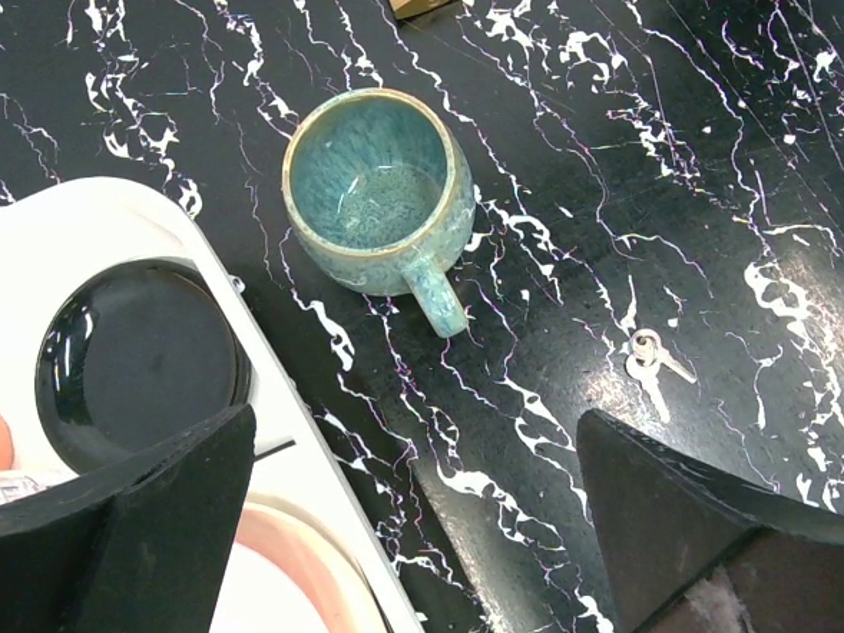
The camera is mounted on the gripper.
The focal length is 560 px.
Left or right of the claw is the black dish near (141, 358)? Left
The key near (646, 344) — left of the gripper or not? No
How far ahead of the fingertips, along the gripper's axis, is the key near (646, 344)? 14.1 centimetres
